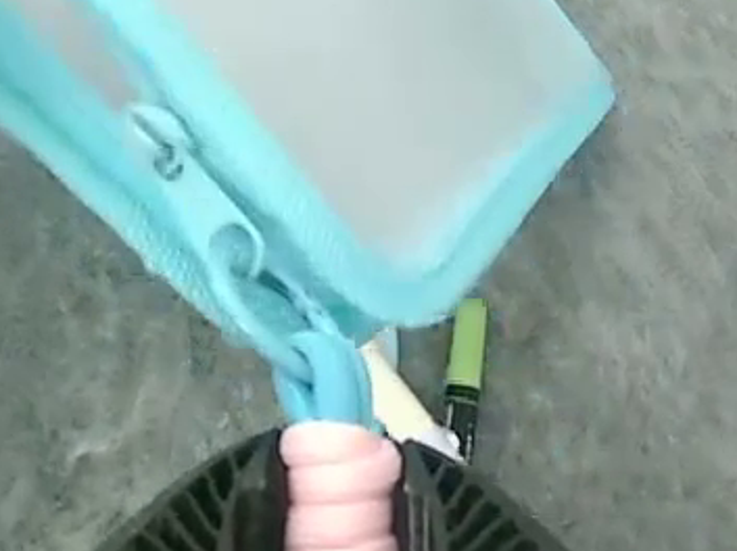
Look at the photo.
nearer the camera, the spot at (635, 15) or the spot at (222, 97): the spot at (222, 97)
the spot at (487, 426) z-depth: 276 mm
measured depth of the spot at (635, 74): 316 mm
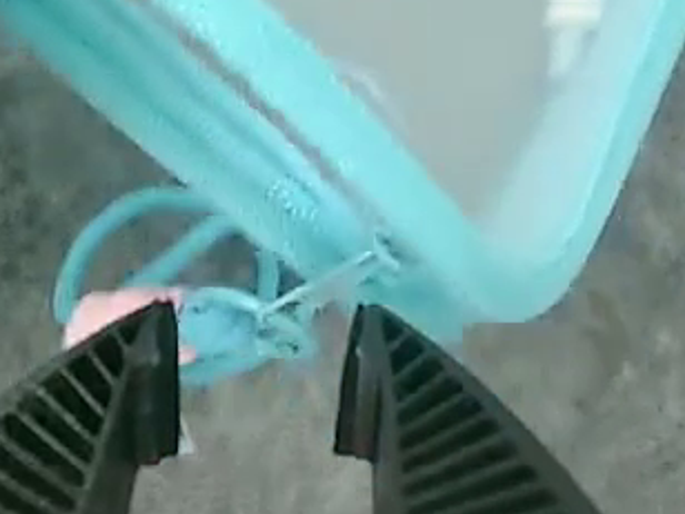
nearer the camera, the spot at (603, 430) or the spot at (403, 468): the spot at (403, 468)
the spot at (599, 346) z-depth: 277 mm
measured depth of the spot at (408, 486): 100 mm
